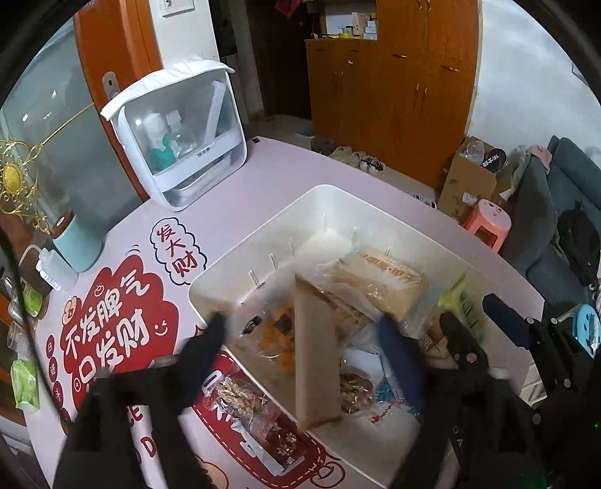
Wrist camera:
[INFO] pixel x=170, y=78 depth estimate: 30.0 cm.
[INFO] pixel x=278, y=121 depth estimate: 268.8 cm.
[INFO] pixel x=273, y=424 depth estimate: 21.1 cm.
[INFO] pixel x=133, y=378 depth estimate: 6.5 cm.
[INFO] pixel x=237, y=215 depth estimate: 44.5 cm.
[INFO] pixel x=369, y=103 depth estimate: 148.3 cm.
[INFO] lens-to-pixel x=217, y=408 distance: 23.4 cm.
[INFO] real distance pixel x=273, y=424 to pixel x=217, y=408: 7.7 cm.
